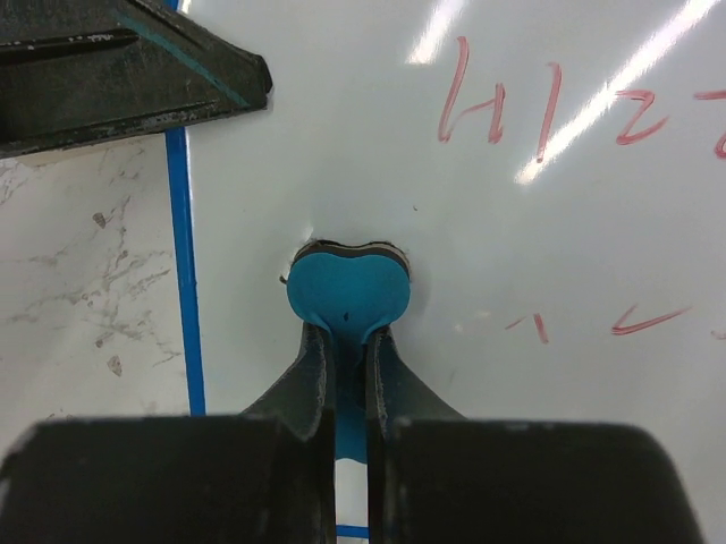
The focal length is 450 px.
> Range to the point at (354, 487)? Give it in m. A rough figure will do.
Its depth is about 0.18 m.
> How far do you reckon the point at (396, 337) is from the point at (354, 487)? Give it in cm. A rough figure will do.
Close to 7 cm.
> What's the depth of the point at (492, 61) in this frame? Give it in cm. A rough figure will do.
That's 13 cm.
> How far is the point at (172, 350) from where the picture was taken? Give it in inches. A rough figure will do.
I'd estimate 9 in.
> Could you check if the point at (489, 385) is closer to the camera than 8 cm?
no
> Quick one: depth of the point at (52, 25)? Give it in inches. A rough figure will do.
It's 4 in away.
